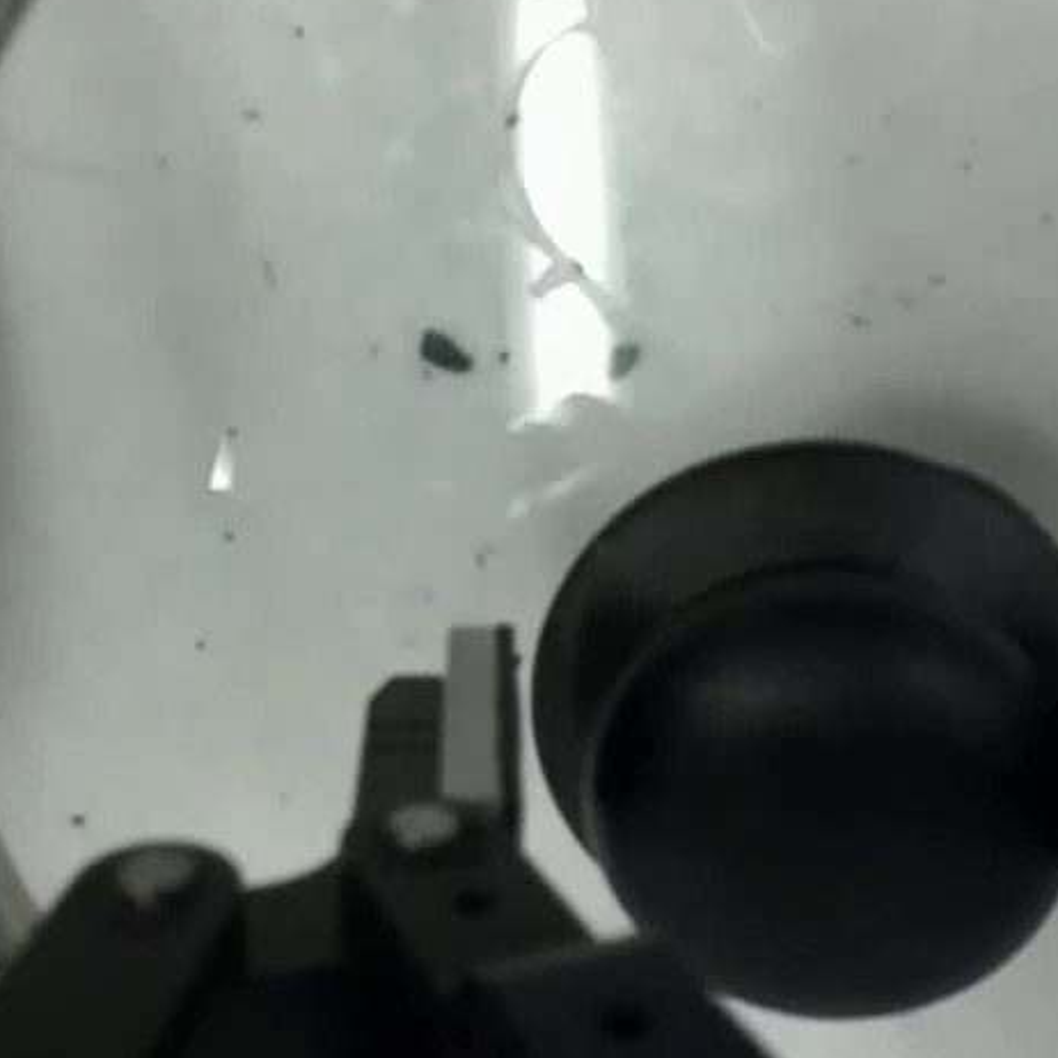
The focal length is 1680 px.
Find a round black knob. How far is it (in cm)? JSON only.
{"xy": [809, 688], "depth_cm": 15.0}
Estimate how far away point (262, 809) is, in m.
0.236
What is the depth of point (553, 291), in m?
0.205
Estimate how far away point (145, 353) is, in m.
0.215
